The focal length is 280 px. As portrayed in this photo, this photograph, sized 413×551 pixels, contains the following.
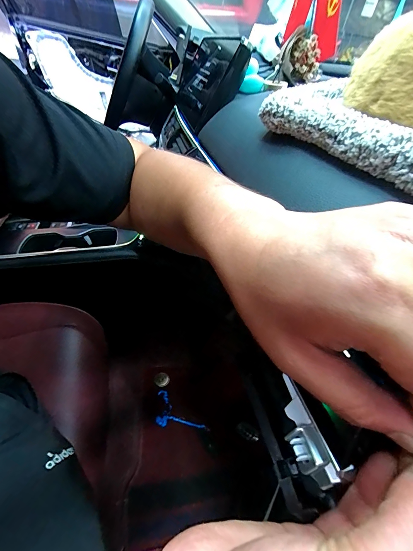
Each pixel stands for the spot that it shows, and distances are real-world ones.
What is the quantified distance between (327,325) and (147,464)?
656 mm

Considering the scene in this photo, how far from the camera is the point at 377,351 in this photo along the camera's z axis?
9.7 cm

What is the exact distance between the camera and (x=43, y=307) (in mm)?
613

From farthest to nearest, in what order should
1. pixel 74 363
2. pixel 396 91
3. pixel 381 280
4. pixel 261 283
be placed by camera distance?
pixel 74 363 → pixel 396 91 → pixel 261 283 → pixel 381 280

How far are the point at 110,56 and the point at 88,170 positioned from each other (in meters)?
1.46

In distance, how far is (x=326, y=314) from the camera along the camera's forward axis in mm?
101

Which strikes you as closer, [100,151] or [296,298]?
[296,298]

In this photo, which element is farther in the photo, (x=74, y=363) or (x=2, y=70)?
(x=74, y=363)

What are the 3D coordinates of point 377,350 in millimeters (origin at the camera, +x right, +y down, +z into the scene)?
(59, 26, 97)

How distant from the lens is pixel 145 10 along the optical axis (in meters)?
0.68

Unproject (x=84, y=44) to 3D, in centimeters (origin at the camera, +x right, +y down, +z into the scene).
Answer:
(-58.6, -111.2, 135.4)

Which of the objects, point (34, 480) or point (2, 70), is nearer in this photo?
point (2, 70)

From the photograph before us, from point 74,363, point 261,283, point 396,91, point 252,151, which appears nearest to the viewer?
point 261,283

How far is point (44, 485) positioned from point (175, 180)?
1.102 feet

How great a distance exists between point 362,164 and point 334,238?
0.380 ft

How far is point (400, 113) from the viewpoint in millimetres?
190

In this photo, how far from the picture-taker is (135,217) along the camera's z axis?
31.0 cm

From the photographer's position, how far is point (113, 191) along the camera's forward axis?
282 millimetres

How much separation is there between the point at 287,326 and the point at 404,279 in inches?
1.78

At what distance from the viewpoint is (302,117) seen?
0.775ft

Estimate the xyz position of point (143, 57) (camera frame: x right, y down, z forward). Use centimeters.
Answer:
(-16.0, -54.9, 70.9)

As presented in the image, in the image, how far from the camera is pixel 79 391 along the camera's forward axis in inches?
21.44

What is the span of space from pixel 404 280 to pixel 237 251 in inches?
2.89
